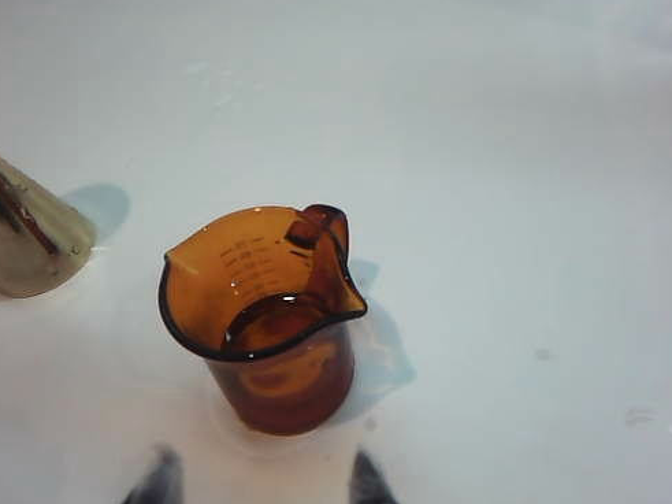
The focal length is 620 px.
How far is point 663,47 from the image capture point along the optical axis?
32.9 centimetres

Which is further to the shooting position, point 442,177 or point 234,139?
point 234,139

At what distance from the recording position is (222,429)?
0.23 meters

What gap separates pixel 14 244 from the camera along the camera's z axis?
0.886 feet

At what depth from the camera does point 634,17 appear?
1.142ft

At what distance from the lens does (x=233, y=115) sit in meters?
0.35

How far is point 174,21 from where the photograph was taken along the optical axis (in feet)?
1.39

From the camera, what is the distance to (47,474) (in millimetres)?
227

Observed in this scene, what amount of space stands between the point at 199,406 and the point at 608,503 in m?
0.14

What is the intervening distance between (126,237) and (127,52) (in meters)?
0.17

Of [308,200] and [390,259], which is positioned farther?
[308,200]

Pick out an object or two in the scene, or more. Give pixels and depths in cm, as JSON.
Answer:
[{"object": "small amber measuring cup", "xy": [270, 330], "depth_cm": 23.4}]

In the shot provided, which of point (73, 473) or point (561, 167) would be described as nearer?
point (73, 473)

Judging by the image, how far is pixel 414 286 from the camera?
0.846ft

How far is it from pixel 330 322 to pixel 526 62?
0.23 m

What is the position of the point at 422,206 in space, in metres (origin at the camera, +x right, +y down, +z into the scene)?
(0.040, -0.021, 0.285)

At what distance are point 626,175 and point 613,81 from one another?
0.222 feet

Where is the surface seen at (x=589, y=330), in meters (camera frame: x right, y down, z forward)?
(0.094, 0.029, 0.234)
